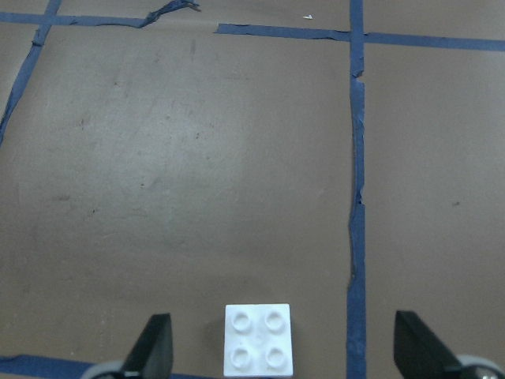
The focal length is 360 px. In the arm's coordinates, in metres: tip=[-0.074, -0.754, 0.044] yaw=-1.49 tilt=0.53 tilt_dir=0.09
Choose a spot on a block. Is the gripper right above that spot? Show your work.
Block: at (258, 351)
Going straight down, the gripper lands at: (280, 326)
Gap right in the picture: about -0.011 m
Gap up in the picture: about -0.010 m
Picture right, in the arm's axes = (cos(yaw), sin(yaw)) = (cos(-1.49), sin(-1.49)) = (0.081, -0.997)
Picture up, in the arm's axes = (-sin(yaw), cos(yaw)) = (0.997, 0.081)
Move = gap right * picture right + gap up * picture up = -0.011 * (0.081, -0.997) + (-0.010) * (0.997, 0.081) = (-0.011, 0.010) m
Goal = tip + move = (-0.074, -0.754) + (-0.011, 0.010) = (-0.085, -0.744) m
Length of the move = sqrt((-0.011)^2 + 0.010^2) = 0.015 m
Lined up (within 0.02 m)? 0.015 < 0.02, so yes
